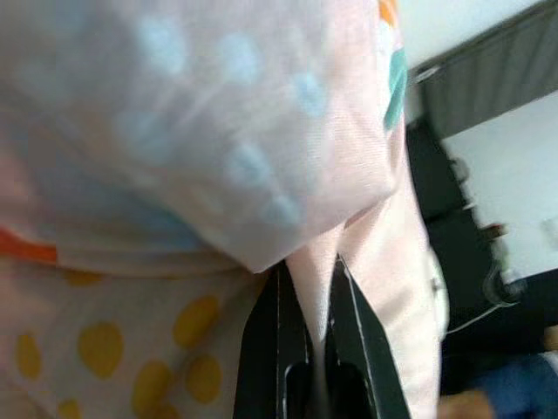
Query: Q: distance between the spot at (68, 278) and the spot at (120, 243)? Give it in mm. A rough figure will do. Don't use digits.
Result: twenty-two millimetres
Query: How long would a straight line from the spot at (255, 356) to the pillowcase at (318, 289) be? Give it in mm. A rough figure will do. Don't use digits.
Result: twenty millimetres
